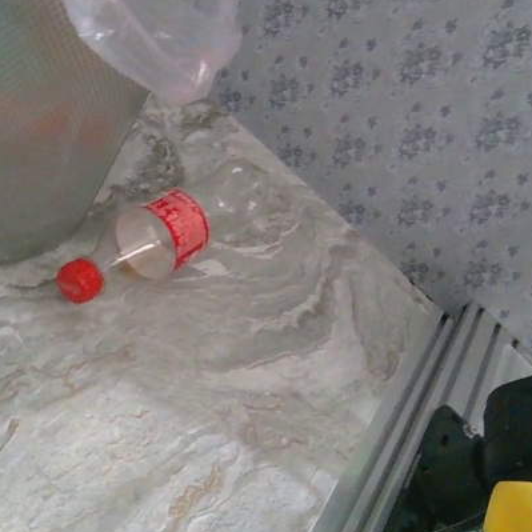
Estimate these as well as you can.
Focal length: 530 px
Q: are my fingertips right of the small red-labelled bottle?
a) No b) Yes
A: b)
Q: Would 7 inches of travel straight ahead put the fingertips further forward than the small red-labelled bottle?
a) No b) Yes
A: a)
